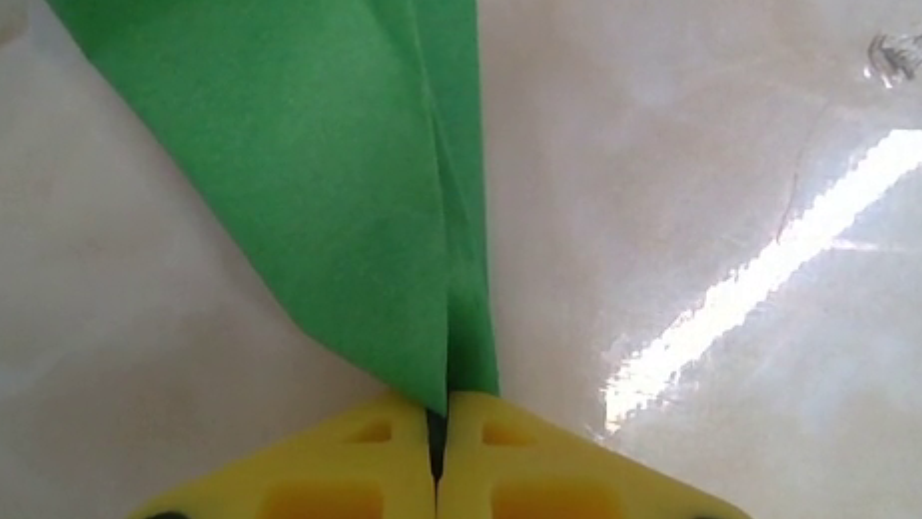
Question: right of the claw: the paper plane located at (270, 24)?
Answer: no

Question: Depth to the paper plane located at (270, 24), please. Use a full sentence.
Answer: The camera is separated from the paper plane located at (270, 24) by 8.8 centimetres.

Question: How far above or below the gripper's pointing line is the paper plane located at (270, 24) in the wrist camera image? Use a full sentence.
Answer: To bring the jaws onto the paper plane located at (270, 24) vertically in the wrist view, the gripper should travel 4.6 centimetres up.

